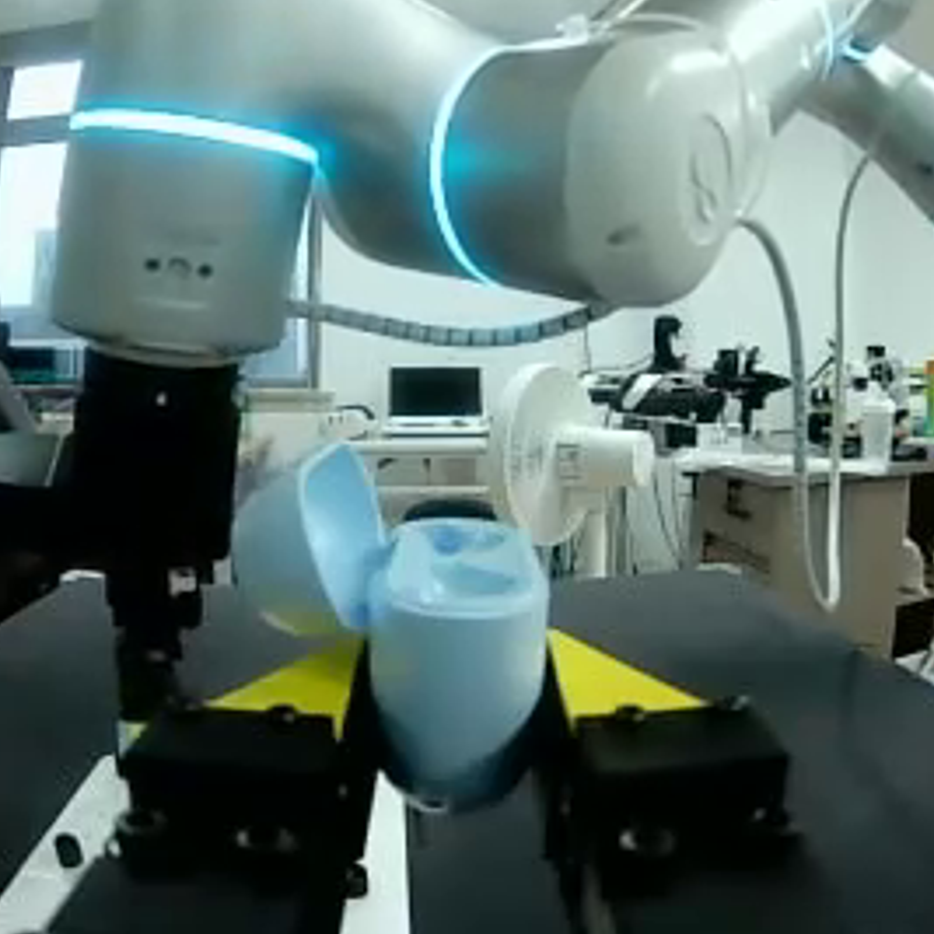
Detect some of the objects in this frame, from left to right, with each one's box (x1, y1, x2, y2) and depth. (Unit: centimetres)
laptop: [381, 367, 486, 437], 244.8 cm
white electric fan: [486, 364, 654, 577], 124.1 cm

